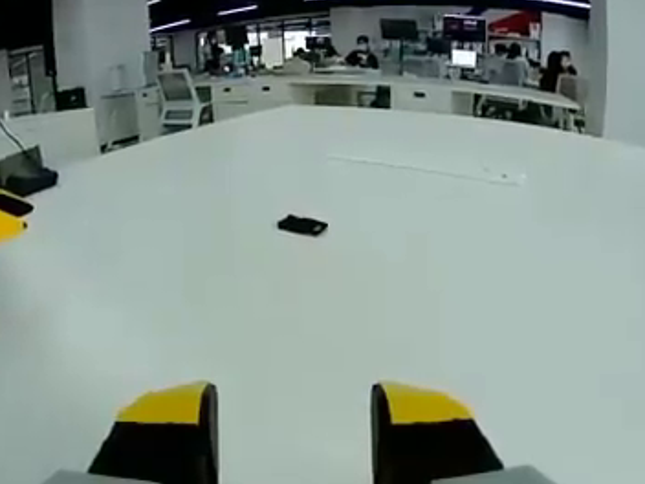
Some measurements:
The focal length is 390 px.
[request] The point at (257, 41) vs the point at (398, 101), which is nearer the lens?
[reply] The point at (398, 101)
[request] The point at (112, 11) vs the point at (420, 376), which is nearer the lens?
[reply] The point at (420, 376)
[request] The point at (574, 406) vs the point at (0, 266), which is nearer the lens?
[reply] The point at (574, 406)
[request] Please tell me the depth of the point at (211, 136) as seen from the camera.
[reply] 0.747m
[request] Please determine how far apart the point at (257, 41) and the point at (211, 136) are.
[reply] 5.366m
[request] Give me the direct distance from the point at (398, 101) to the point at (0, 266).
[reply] 2.384m
